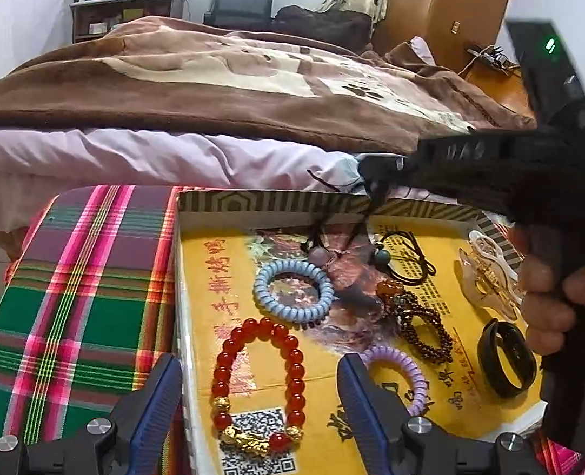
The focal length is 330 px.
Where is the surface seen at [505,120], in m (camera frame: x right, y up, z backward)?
(0.901, 0.512, -1.130)

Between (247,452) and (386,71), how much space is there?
5.808ft

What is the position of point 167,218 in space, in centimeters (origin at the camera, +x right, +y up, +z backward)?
(-10.4, 1.8, -26.6)

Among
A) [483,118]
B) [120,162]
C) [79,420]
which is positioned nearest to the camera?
[79,420]

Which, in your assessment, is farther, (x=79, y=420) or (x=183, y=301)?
(x=183, y=301)

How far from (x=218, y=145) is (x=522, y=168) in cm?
44.2

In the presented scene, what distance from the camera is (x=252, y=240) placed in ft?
0.86

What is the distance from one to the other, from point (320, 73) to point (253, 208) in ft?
3.14

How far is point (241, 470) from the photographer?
0.13 meters

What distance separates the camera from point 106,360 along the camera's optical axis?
0.16 meters

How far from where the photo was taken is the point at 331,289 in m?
0.23

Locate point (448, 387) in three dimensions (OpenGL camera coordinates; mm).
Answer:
(111, -100, -196)

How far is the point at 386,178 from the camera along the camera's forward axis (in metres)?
0.21

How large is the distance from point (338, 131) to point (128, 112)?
0.38 meters

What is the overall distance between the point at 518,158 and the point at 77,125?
54.7 centimetres

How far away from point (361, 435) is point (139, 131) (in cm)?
50.2

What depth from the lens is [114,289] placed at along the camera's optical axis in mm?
200

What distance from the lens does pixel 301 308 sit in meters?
0.21

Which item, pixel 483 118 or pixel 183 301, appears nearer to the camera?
pixel 183 301

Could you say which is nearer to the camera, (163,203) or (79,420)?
(79,420)

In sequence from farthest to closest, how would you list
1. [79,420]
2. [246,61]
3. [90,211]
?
1. [246,61]
2. [90,211]
3. [79,420]

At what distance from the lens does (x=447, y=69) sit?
1559mm

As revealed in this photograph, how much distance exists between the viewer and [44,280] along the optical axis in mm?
189
